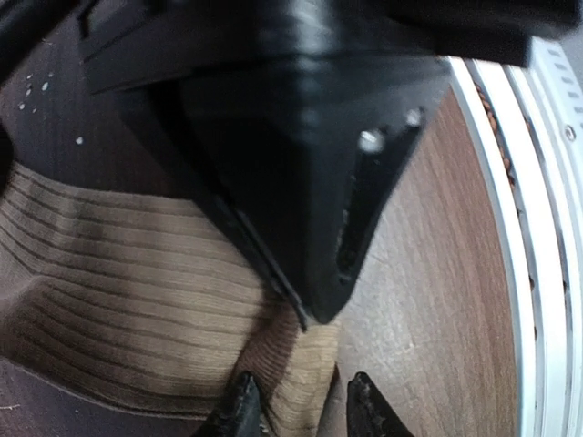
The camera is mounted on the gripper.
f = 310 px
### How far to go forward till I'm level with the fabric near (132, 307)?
~9 mm

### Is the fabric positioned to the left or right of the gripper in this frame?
left

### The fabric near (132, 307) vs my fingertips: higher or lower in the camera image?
higher

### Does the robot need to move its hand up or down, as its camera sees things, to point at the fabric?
up

